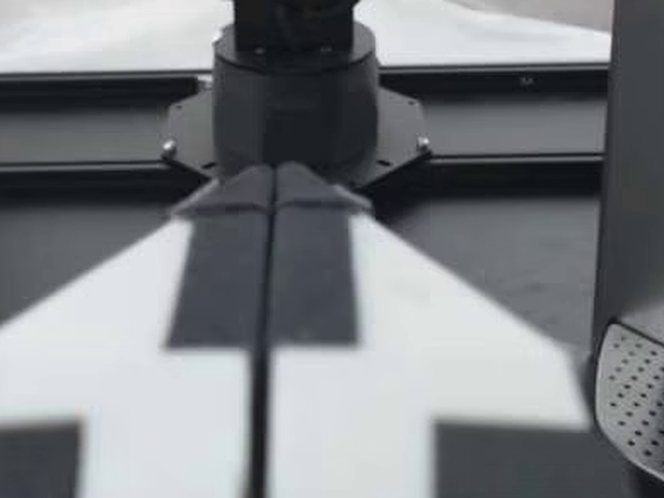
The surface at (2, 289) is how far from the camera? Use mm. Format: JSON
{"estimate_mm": 680}
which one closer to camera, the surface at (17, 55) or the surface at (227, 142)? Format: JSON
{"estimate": "surface at (227, 142)"}
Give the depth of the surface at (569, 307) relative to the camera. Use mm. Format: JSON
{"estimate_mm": 675}
